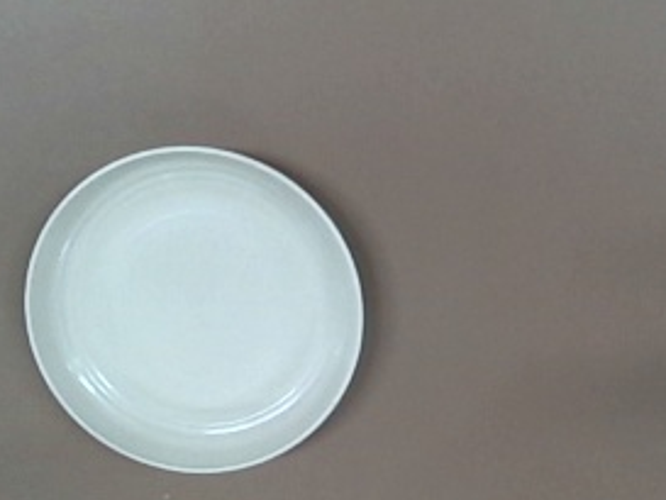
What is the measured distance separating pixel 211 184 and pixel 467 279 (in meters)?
0.16

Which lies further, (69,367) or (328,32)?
(69,367)

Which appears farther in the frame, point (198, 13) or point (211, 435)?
point (211, 435)

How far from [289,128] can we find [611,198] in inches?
7.68

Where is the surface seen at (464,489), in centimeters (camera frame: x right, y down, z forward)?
(8.5, 15.3, 59.7)

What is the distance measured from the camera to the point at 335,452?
23.51 inches

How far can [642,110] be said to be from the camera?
0.54 meters

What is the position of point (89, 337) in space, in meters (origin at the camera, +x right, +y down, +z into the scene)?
(-0.148, 0.054, 0.583)

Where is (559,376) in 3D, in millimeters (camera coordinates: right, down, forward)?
(141, 79, 578)

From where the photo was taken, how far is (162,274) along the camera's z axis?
0.57 metres

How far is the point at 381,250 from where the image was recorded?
569mm

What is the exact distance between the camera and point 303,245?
0.56m

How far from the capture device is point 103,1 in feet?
1.80

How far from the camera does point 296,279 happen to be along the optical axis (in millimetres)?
570

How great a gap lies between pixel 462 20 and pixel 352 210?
0.13 meters

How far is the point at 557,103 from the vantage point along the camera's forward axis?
1.788 ft

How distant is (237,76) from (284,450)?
0.737ft

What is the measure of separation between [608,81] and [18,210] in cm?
35.8

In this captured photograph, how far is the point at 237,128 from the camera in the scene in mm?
560

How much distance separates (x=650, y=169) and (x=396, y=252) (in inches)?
6.22
